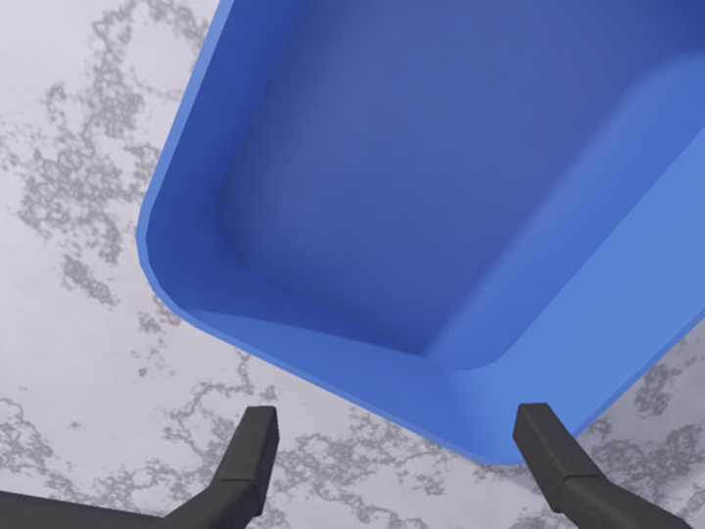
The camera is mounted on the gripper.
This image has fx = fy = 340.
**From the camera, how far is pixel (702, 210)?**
14.0 cm

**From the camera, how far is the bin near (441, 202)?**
17.1 cm

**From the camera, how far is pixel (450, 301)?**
18.9 cm

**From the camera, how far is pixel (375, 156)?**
16.4 cm

